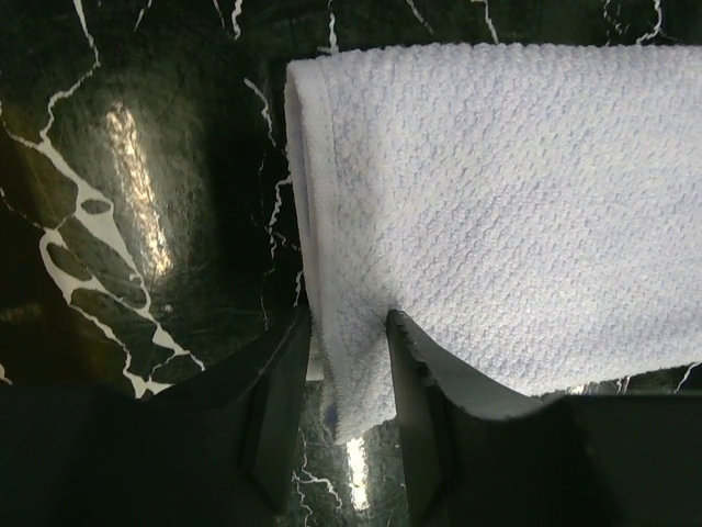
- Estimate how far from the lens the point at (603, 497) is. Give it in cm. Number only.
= 3.3
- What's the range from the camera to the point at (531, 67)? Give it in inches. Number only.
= 4.9
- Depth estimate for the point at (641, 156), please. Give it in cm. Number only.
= 14.5
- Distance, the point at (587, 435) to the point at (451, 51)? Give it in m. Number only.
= 0.116
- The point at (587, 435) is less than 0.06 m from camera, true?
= yes
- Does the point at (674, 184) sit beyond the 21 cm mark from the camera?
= no
